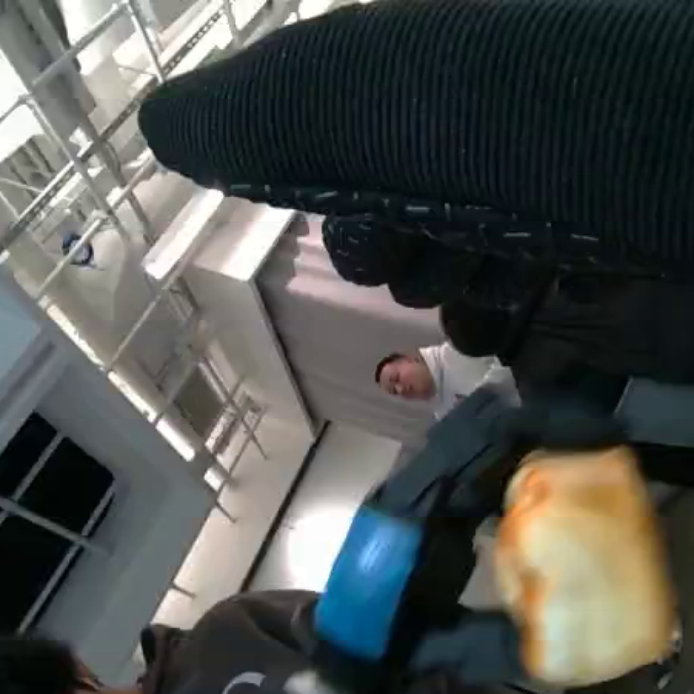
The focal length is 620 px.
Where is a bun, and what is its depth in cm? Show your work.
Position in the image: (582, 577)
Endpoints: (499, 584), (661, 544)
Size in pixels = √((661 − 499)² + (584 − 544)²) = 167 px
True size ≈ 4.8 cm
Depth = focal length × true size / size in pixels = 620 × 4.8 / 167 = 17.8 cm
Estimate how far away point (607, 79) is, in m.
0.061
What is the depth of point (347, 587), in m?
0.212
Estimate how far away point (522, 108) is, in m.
0.065
